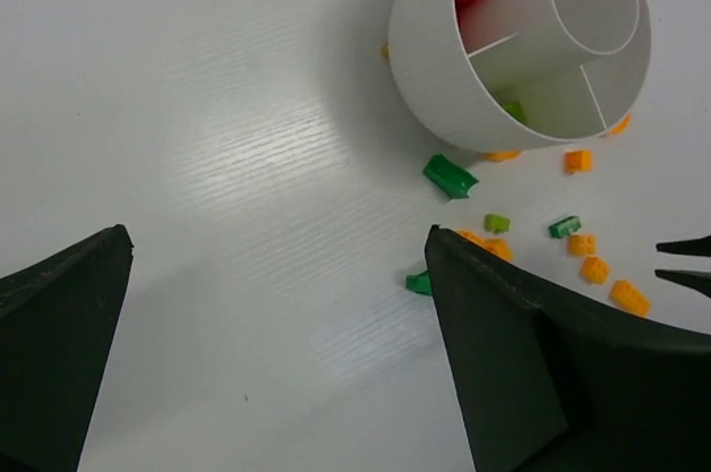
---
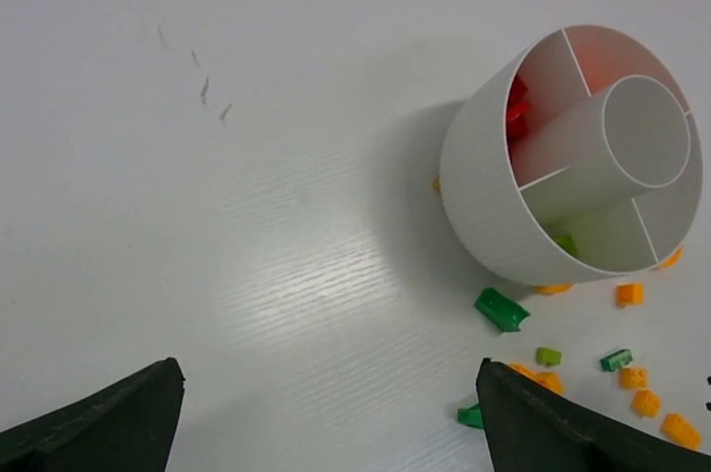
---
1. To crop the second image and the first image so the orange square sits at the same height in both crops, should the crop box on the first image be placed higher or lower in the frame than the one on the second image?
higher
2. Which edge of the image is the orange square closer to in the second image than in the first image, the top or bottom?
bottom
